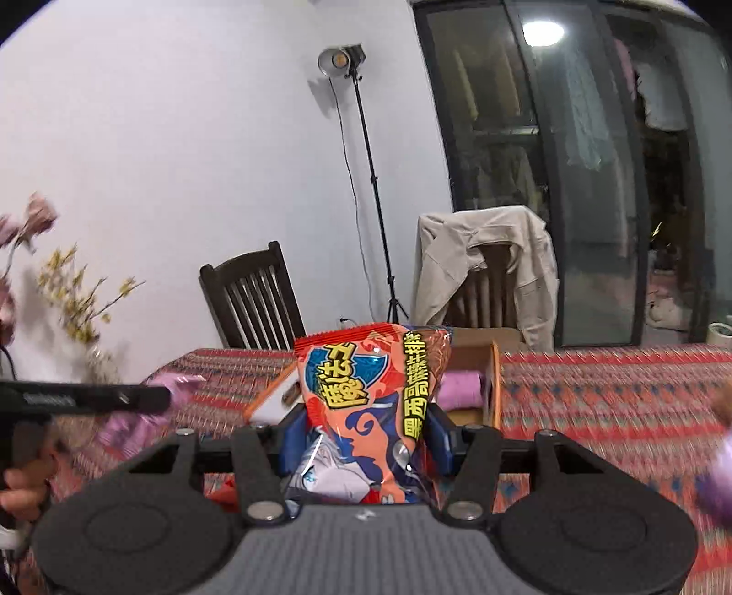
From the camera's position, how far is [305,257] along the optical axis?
144.6 centimetres

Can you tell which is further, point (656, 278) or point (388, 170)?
point (656, 278)

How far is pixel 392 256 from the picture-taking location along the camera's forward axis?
1.87 meters

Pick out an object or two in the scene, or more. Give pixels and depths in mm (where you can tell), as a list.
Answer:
- red snack bag (366, 403): 123 mm
- light stand (377, 192): 1711 mm
- pink packet (133, 417)
- box (492, 389): 408 mm

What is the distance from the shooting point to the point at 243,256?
110.1cm

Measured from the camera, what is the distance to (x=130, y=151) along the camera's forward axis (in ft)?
2.20

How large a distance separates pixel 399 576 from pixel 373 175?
1836mm

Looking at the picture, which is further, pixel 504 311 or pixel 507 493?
pixel 504 311

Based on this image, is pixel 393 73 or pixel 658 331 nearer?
pixel 393 73

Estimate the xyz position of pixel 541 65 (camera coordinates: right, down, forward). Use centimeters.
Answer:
(99.7, -151.4, 130.0)

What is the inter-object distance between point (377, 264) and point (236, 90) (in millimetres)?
1188

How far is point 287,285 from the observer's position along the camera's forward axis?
4.275 feet

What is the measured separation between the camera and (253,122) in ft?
3.63

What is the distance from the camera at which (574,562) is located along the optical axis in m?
0.04

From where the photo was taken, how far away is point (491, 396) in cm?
40.8

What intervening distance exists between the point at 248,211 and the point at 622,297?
2.07 m

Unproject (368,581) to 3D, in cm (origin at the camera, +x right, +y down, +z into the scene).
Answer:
(0.0, 3.7, 4.0)

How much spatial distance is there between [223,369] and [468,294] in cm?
92.4
